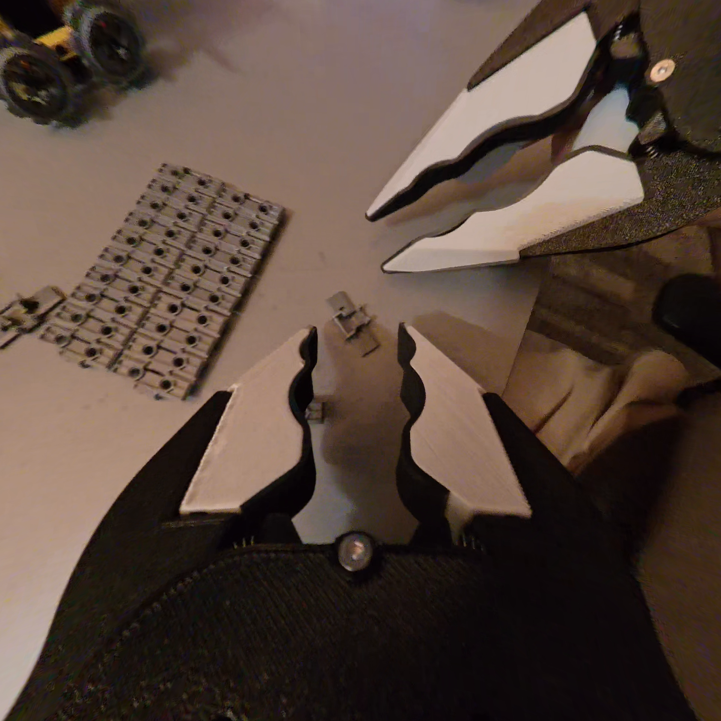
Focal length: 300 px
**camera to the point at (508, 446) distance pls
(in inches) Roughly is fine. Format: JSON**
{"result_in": 3}

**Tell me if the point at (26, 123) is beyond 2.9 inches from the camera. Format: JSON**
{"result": true}

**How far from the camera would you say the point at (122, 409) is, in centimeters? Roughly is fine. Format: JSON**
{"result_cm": 15}

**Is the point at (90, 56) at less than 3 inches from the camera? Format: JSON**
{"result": false}

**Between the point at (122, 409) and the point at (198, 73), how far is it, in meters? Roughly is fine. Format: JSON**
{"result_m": 0.22}

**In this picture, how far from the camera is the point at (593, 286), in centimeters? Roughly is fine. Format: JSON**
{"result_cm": 105}

